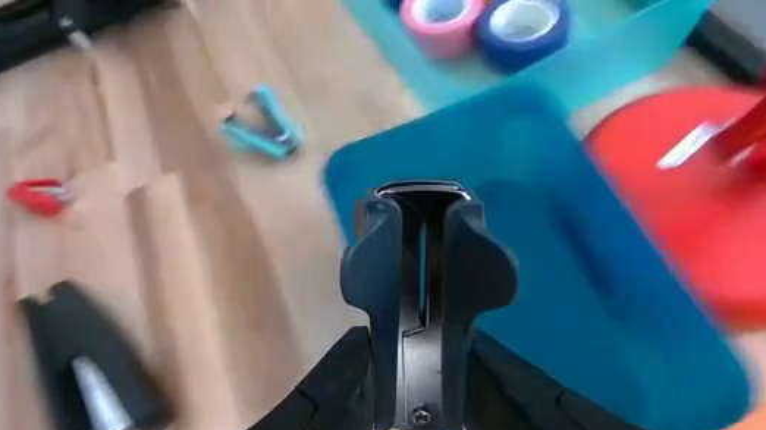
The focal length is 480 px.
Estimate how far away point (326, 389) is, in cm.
7.4
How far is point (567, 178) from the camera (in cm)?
25.5
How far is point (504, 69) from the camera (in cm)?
33.9
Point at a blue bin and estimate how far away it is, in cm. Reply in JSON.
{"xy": [603, 322], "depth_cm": 25.3}
